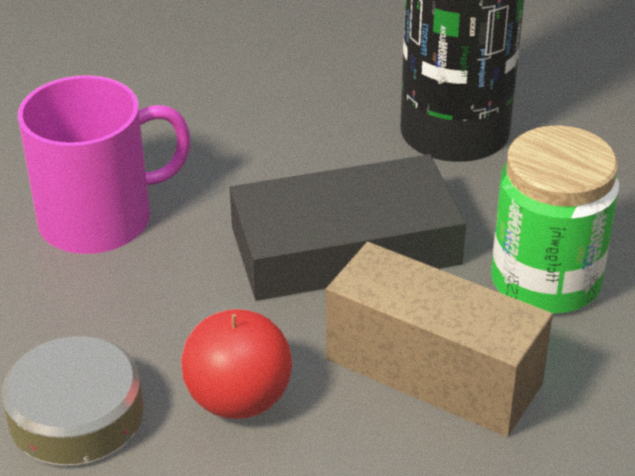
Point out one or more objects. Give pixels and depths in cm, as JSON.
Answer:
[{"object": "box", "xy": [436, 337], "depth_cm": 85.2}, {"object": "mug", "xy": [95, 174], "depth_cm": 96.0}]

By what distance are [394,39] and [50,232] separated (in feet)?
1.236

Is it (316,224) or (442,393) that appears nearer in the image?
(442,393)

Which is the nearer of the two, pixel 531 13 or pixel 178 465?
pixel 178 465

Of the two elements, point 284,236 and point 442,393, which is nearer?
point 442,393

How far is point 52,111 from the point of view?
100.9 centimetres

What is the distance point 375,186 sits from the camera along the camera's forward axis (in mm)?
998

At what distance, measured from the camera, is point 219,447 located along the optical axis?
867 millimetres

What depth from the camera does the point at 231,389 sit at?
84.4cm

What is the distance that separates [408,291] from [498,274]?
10.5cm

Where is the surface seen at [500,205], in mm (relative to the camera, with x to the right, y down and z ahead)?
(122, -22, 928)

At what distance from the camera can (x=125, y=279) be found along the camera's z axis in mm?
984

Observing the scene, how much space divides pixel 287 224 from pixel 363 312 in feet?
0.391

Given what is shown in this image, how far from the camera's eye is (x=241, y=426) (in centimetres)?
88.0

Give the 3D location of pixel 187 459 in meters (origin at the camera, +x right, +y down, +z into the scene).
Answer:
(-0.080, 0.137, 0.859)

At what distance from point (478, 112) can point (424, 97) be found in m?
0.042

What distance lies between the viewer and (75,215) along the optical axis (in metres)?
0.981

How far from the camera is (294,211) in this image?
0.977m
